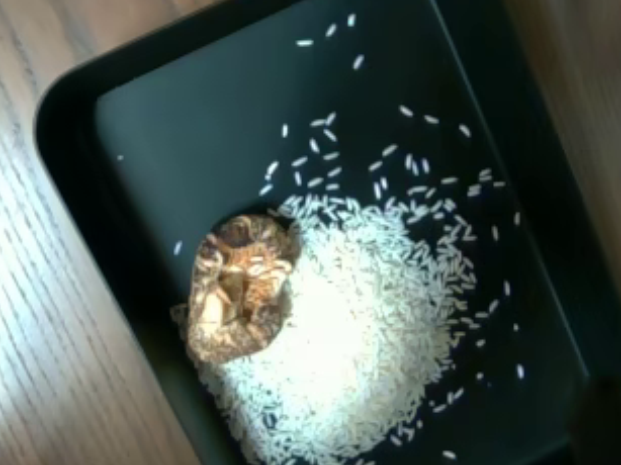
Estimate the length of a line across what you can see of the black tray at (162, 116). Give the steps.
Actual span ≈ 19.4 cm
Edge pixels: (158, 376), (573, 185)
Span in the image = √((573 - 158)² + (376 - 185)²) = 457 px
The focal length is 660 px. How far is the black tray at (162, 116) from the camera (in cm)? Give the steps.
Distance from the camera = focal length · actual span / span in the image = 660 · 19.4 / 457 = 28.0 cm
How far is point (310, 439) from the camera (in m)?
0.307
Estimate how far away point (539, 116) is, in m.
0.271
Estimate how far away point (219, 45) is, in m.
0.283
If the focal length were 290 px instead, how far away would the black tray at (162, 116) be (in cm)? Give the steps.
Distance from the camera = focal length · actual span / span in the image = 290 · 19.4 / 457 = 12.3 cm
